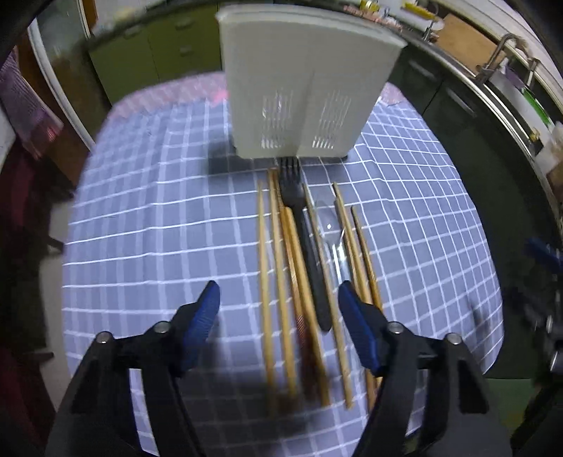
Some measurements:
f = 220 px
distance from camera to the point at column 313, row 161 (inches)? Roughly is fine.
About 9 inches.

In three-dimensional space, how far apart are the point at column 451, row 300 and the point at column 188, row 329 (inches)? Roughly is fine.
About 10 inches.

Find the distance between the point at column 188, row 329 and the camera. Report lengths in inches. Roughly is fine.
About 3 inches.

